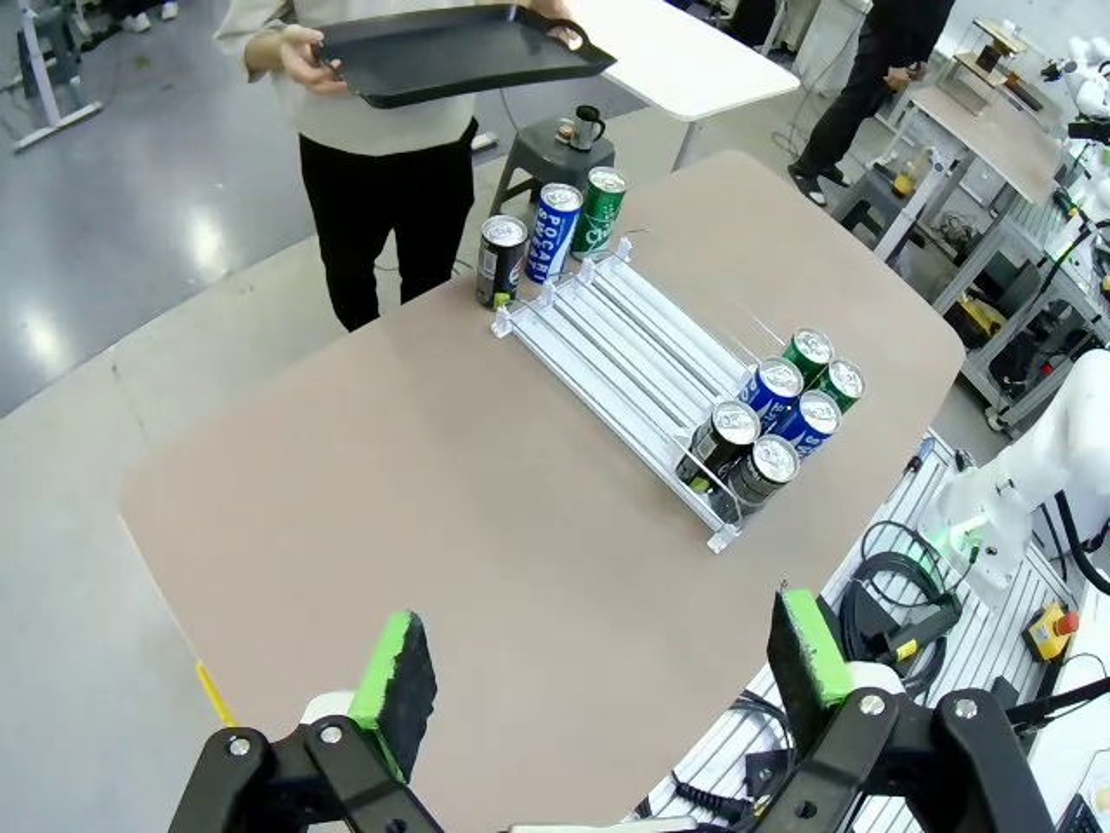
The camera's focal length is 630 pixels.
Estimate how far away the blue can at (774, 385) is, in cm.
67.3
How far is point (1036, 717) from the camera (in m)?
0.508
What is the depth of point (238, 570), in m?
0.558
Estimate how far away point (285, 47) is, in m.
0.665
